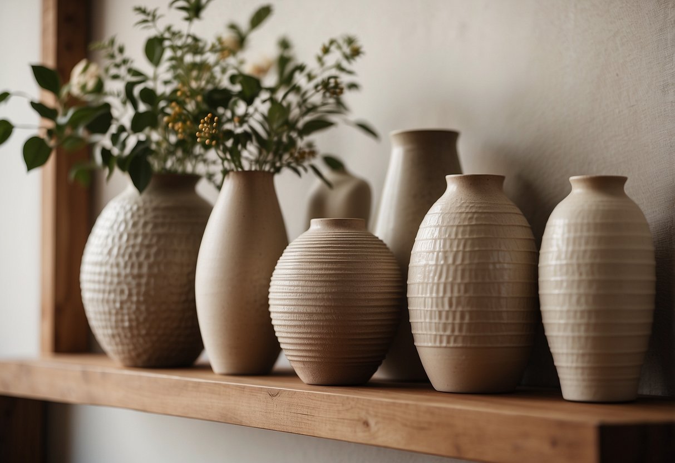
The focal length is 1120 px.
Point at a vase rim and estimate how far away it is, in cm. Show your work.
Location: (423, 132)
Endpoints: (389, 132), (458, 132)
Size in the image = 458 − 389 = 69 px
Physical size ≈ 9.0 cm
Distance from the camera = focal length × physical size ÷ size in the image = 1120 × 9.0 ÷ 69 = 146.1 cm
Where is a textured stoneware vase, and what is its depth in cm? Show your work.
Location: (406, 217)
Endpoints: (396, 379), (420, 130)
Size in the image = √((420 − 396)² + (379 − 130)²) = 250 px
Physical size ≈ 32.0 cm
Distance from the camera = focal length × physical size ÷ size in the image = 1120 × 32.0 ÷ 250 = 143.4 cm
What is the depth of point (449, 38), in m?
1.525
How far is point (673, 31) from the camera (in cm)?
129.8
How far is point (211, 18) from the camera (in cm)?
187.2
